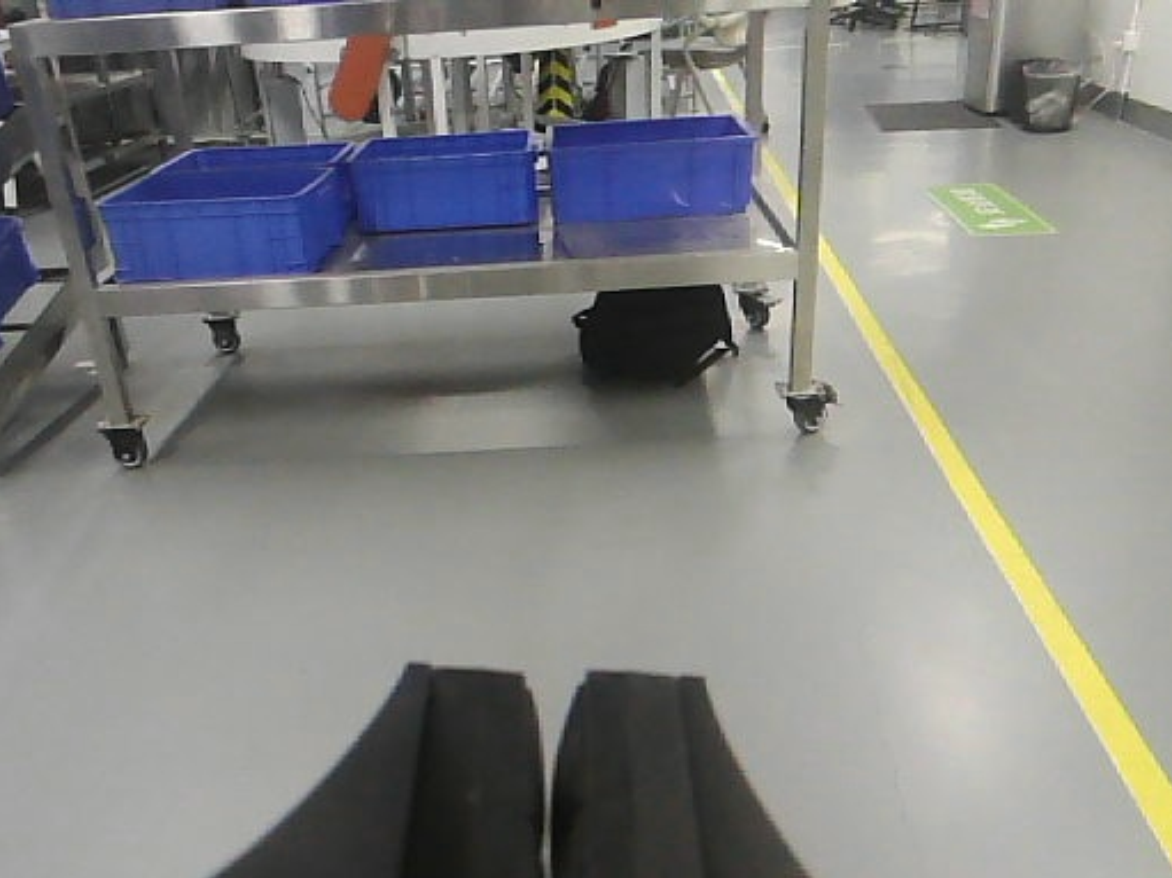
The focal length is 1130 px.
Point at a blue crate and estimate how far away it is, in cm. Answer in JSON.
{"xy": [634, 170], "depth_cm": 240.8}
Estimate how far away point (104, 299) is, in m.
2.211
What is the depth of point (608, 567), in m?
1.900
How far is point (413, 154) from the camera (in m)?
2.594
